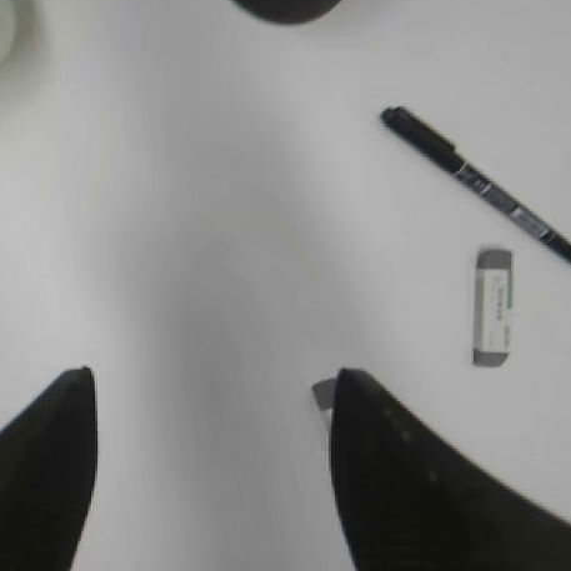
Q: Down or up in the picture: which way must the grey-white eraser at (495, 264) go to end up at the pen at (406, 126)?
A: up
Q: Answer right or left: which side of the gripper is the pen at (406, 126) on in the image?
A: right
Q: What's the sideways direction that gets the gripper clear of the grey-white eraser at (495, 264)?
A: left
